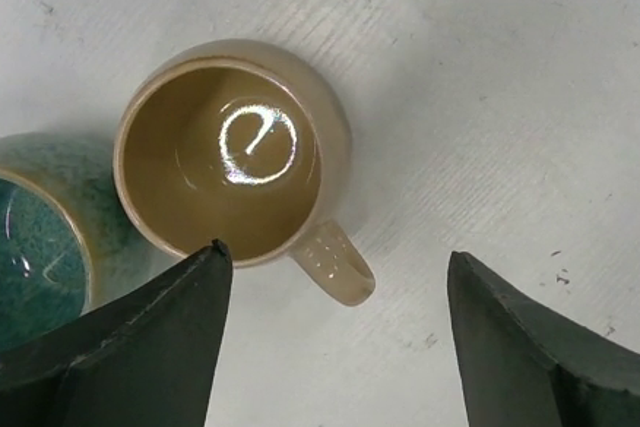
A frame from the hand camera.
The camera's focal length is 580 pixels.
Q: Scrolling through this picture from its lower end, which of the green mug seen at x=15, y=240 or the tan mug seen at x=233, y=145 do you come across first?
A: The green mug
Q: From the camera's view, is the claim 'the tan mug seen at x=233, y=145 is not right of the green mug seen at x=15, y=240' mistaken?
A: Yes
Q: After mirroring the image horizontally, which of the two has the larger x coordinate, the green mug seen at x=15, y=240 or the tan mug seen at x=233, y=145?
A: The green mug
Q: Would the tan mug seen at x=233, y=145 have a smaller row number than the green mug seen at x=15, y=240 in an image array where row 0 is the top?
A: Yes
